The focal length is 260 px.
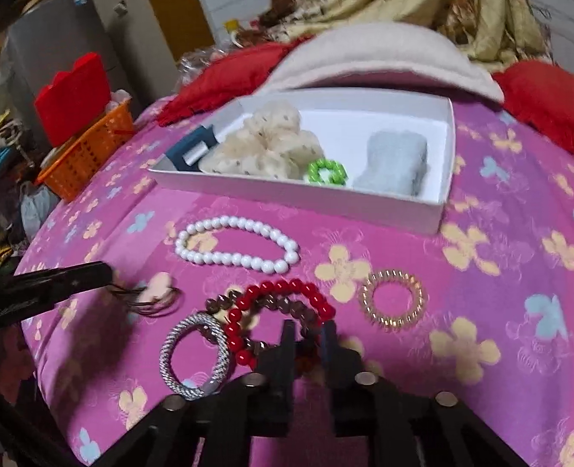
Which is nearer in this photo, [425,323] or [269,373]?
[269,373]

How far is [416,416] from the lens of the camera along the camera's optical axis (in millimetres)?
55

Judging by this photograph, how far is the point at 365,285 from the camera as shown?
6.10 inches

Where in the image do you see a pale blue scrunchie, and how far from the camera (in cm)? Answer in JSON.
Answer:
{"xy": [393, 166], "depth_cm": 16.8}

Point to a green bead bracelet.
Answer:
[327,172]

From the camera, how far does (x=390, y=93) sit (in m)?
0.283

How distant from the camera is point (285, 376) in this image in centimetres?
7.6

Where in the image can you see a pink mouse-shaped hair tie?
(156,292)

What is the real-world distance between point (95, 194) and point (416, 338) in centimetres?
60.0

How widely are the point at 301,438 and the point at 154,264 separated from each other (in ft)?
0.647

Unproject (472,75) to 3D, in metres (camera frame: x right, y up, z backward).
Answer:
(0.270, 0.252, -0.264)

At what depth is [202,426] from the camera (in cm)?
5.9

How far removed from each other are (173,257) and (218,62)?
55.3 cm

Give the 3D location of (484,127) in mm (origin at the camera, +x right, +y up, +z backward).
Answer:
(252, 150, -247)

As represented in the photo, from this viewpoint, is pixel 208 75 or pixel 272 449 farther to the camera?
pixel 208 75

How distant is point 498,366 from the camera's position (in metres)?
0.094

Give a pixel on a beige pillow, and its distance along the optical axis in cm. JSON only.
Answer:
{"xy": [385, 56], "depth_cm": 31.9}

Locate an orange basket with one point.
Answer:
(86, 153)

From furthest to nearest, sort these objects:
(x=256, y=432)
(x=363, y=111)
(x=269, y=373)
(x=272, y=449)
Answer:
(x=363, y=111) > (x=272, y=449) > (x=269, y=373) > (x=256, y=432)

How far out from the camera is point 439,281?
142mm

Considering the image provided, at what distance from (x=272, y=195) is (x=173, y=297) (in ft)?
0.386

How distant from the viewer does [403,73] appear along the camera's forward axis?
0.316 meters

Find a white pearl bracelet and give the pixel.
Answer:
(238, 258)
